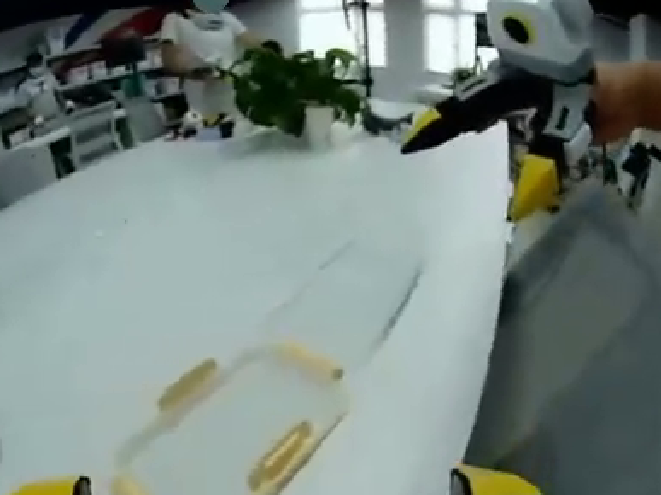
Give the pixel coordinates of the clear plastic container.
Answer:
(228,449)

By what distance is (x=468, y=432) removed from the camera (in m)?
0.25

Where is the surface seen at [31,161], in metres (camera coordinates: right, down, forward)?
(-0.895, -0.321, 0.822)

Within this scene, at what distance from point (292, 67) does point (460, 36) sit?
4.83m

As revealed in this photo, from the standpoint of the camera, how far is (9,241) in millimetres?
543

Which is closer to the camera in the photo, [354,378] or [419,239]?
[354,378]

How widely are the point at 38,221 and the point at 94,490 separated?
704 mm

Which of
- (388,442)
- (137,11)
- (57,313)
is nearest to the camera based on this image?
(388,442)

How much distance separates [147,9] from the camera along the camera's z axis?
4.55 m

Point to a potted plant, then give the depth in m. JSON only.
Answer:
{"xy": [298, 84], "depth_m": 0.846}

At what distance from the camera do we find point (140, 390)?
266mm

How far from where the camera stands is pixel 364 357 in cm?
31.5

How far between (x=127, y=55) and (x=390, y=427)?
4313 mm

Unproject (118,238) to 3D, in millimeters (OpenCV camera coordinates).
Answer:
(-340, -26, 519)

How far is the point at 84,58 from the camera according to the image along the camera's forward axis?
384.9 centimetres

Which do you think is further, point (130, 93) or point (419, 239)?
point (130, 93)

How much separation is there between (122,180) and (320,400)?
2.606 feet

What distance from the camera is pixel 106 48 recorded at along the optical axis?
3023mm

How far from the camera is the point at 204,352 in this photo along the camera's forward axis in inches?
12.28

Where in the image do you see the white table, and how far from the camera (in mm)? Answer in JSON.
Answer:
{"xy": [140, 258], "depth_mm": 461}
